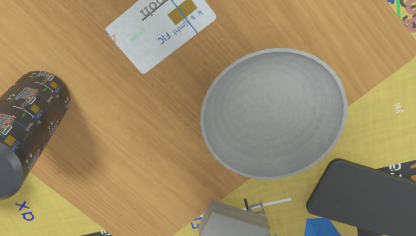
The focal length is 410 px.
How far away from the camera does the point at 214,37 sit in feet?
1.212

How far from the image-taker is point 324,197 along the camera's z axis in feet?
1.451

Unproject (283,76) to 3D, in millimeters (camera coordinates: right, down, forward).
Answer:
(69, -39, 385)

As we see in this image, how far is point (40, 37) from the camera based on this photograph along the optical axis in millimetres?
361

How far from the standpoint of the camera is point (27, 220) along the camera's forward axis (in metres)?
0.449

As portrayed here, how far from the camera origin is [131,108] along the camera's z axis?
395mm

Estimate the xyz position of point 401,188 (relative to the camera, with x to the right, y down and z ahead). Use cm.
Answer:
(19.9, 7.3, 44.2)

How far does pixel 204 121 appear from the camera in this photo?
374mm

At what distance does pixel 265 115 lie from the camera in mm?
401

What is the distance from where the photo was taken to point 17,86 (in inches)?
13.12

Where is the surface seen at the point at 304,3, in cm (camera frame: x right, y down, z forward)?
(8.3, -9.9, 36.1)

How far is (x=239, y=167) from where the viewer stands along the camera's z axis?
1.307 feet
